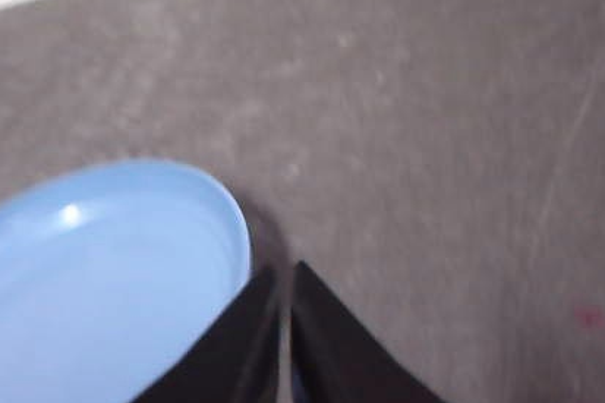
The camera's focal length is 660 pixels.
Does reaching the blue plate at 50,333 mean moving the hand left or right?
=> left
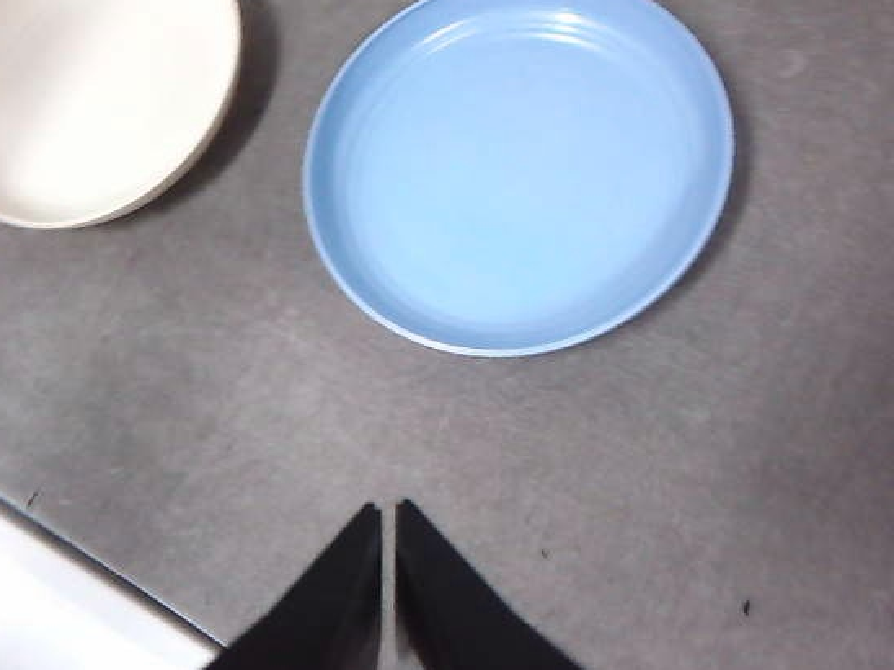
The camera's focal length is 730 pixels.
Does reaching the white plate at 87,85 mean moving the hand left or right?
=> left
